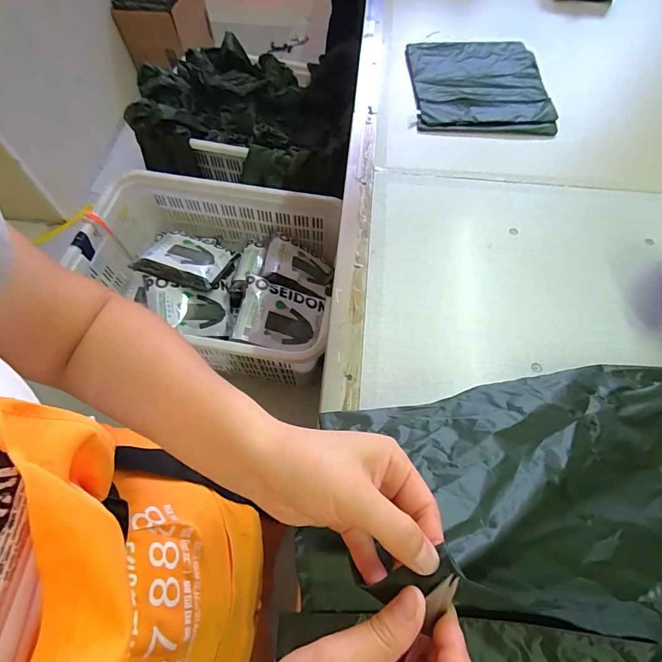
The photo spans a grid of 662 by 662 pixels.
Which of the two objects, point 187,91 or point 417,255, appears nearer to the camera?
point 417,255

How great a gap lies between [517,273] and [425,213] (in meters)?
0.179

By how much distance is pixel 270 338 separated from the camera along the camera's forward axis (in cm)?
112.1

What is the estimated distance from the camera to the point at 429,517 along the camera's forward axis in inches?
8.40

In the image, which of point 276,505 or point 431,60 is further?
point 431,60

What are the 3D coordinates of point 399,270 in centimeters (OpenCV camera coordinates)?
(10.5, -9.2, 58.8)

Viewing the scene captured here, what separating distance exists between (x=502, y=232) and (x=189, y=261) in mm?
955

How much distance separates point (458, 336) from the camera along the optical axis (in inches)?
21.26

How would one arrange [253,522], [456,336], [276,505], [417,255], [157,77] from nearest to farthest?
1. [276,505]
2. [253,522]
3. [456,336]
4. [417,255]
5. [157,77]

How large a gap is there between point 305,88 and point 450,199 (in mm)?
1185

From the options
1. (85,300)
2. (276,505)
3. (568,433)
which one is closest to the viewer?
(276,505)

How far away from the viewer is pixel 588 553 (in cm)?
35.2

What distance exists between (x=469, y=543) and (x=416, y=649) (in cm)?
7.6

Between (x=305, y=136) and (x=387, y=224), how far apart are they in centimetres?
110.1

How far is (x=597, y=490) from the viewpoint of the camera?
0.386 metres

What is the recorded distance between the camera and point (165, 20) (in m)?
1.728

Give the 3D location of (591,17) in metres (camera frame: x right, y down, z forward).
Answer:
(0.667, -0.805, 0.982)

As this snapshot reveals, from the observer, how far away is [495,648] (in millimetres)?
368

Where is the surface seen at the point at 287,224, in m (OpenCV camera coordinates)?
(-0.151, -0.368, 1.319)

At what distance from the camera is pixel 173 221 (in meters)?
1.372

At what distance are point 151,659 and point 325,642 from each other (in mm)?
167

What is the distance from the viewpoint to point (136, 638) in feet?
0.849

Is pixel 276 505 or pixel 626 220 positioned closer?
pixel 276 505
